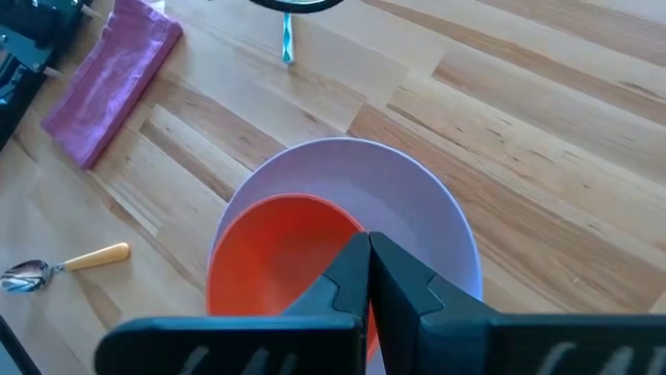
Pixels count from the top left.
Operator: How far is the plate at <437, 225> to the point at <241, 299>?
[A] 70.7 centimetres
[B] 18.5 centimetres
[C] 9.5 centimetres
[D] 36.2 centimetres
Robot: B
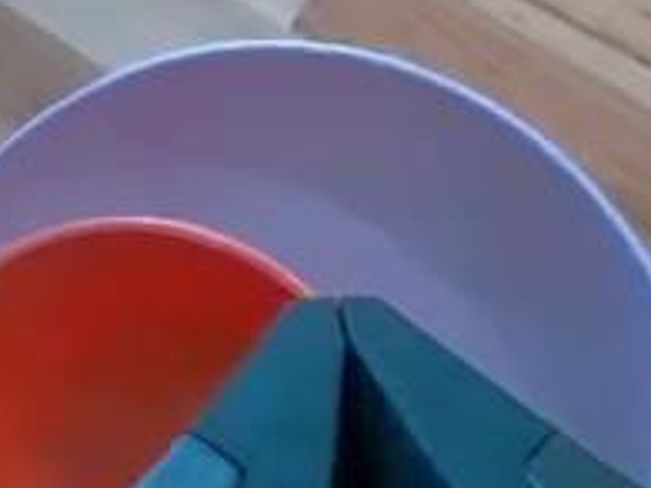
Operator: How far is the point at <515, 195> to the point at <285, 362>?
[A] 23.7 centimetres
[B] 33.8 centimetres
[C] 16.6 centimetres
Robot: A
